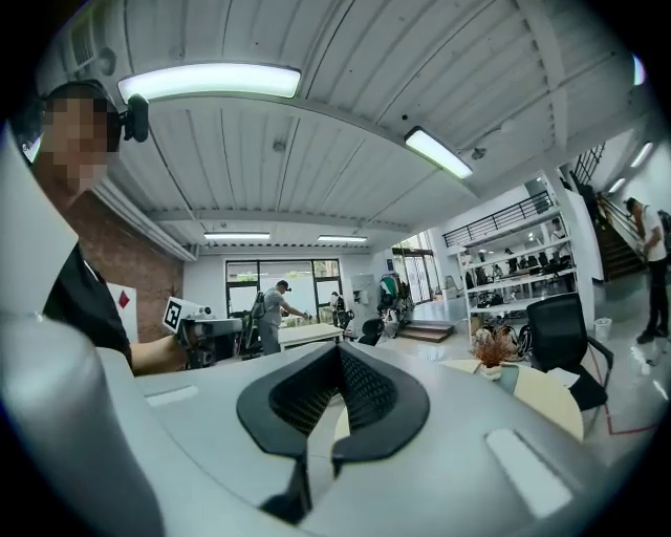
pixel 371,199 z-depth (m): 2.7
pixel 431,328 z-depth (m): 3.3
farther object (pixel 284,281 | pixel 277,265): pixel 277,265
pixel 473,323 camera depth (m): 2.2
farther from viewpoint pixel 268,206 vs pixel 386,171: pixel 268,206
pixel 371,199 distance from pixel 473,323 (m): 2.9
